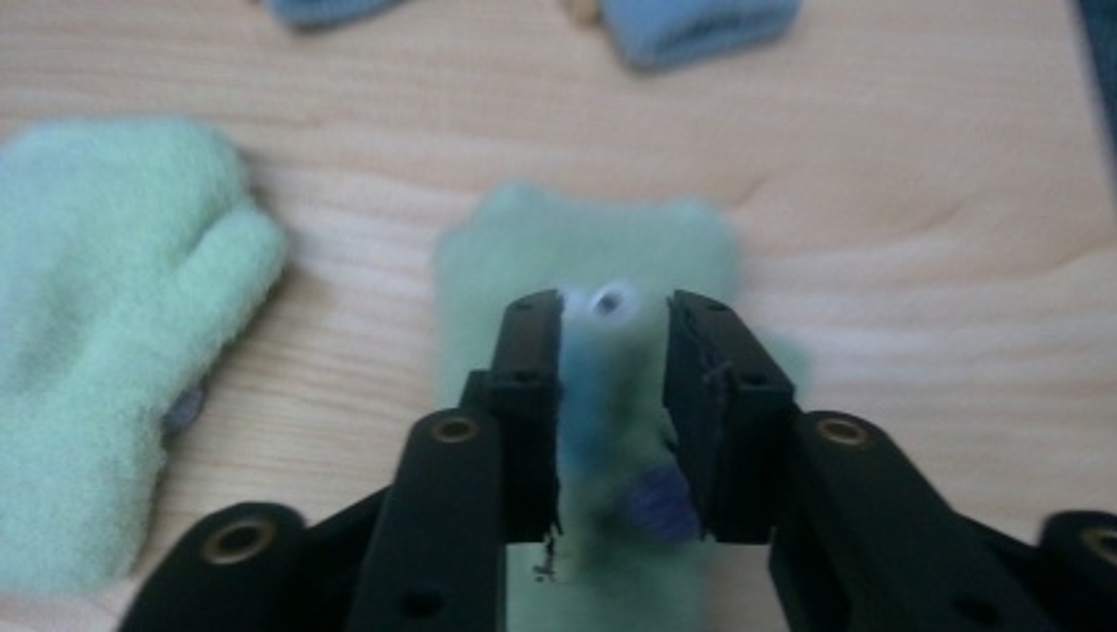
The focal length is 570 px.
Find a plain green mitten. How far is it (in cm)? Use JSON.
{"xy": [140, 243], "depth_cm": 13.3}
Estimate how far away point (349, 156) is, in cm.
16.9
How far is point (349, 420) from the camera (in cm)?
13.8
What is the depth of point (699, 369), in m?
0.083
